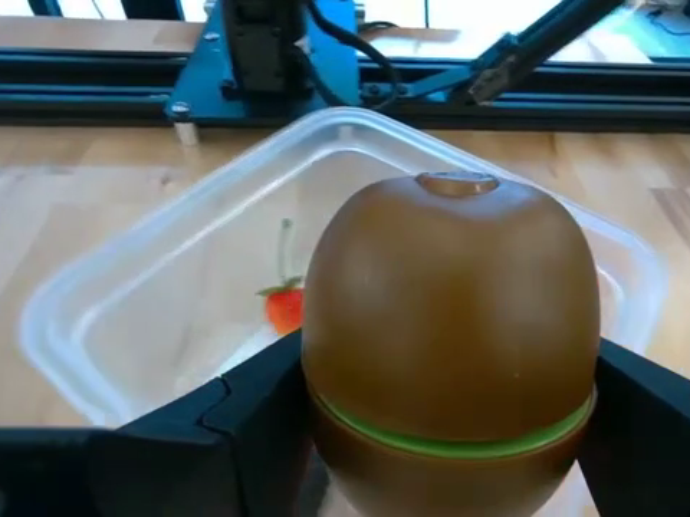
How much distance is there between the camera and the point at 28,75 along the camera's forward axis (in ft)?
1.218

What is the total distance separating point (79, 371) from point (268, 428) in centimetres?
9.6

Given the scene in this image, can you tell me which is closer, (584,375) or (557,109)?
(584,375)

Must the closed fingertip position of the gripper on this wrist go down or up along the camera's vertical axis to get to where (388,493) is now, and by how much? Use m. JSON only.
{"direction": "down", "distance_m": 0.018}

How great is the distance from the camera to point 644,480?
62 millimetres

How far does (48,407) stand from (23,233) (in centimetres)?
11.9

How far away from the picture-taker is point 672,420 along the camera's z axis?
2.32 inches

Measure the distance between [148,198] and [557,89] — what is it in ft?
0.976

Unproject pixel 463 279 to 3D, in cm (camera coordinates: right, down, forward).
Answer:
(1.7, 0.3, 6.6)

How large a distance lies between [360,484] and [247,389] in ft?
0.084

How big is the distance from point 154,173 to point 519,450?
0.960 feet

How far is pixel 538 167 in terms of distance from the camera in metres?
0.300

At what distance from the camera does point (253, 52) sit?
0.970 feet

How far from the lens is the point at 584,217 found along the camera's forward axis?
17.1 centimetres

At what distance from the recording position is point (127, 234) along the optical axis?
0.167m

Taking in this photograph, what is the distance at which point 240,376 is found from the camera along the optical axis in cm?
7.6

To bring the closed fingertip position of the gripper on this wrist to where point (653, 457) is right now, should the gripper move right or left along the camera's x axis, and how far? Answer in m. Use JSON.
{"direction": "right", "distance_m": 0.023}

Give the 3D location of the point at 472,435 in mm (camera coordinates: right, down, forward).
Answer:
(19, 26, 67)

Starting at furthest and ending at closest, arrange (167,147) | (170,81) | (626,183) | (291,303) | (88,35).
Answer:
(88,35) > (170,81) > (167,147) > (626,183) > (291,303)

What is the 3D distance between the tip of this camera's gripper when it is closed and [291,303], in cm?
11.1

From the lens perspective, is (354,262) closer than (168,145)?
Yes

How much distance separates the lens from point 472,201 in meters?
0.075

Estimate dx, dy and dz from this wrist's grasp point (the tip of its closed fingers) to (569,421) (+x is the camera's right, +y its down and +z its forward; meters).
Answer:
(0.016, 0.006, -0.037)

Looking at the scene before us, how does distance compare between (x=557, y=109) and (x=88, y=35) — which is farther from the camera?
(x=88, y=35)

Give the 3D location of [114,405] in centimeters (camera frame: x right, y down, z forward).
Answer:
(-6.5, 4.2, 13.7)

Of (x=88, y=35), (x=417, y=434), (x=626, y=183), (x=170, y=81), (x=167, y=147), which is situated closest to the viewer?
(x=417, y=434)

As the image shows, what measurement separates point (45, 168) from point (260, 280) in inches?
7.73
